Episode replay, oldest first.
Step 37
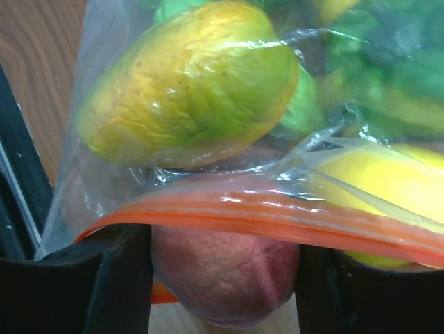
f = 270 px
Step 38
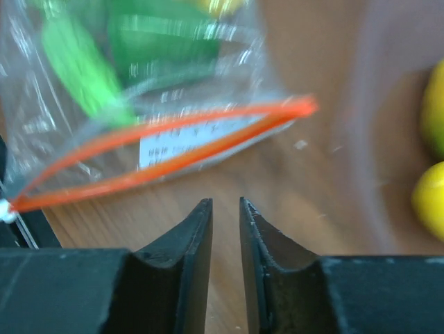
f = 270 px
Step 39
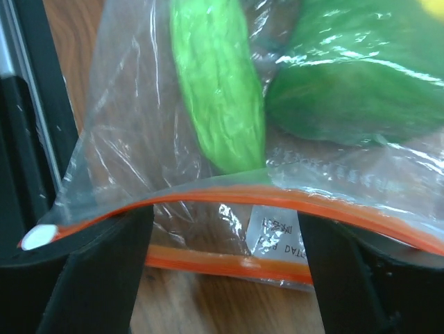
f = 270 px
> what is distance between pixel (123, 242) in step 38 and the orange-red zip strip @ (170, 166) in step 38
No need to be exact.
8 centimetres.
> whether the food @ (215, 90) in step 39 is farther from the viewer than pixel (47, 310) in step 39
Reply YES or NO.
YES.
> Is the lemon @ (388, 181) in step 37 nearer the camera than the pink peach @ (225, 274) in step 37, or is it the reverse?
The pink peach.
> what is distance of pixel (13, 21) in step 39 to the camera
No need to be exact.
20 centimetres.
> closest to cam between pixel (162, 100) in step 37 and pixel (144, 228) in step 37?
Pixel (144, 228) in step 37.
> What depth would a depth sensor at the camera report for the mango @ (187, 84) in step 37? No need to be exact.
12 centimetres.
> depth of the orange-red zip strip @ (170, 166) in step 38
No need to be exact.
22 centimetres.
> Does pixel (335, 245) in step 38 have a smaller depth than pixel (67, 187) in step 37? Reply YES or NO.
NO.
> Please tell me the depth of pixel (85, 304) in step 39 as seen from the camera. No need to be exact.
8 centimetres.
